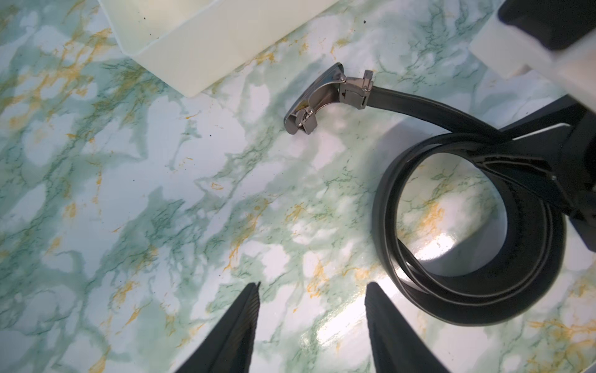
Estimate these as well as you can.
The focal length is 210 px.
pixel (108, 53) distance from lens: 21.9 cm
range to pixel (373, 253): 20.1 cm
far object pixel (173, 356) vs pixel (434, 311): pixel (173, 356)
